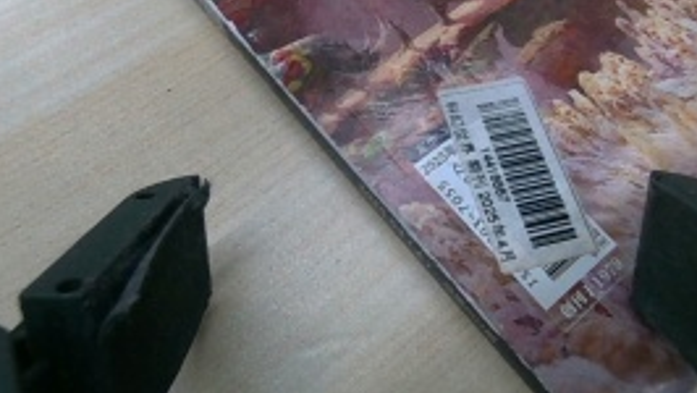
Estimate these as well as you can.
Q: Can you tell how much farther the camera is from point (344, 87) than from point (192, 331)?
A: 1.2 in
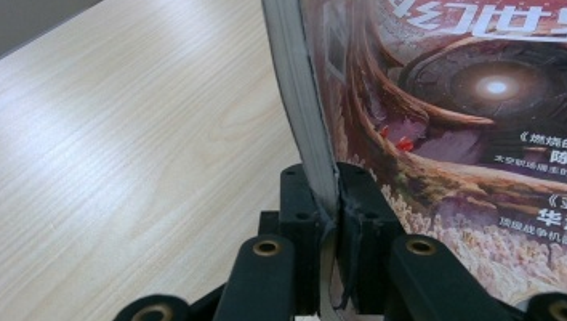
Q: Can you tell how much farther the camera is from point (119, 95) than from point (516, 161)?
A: 5.1 in
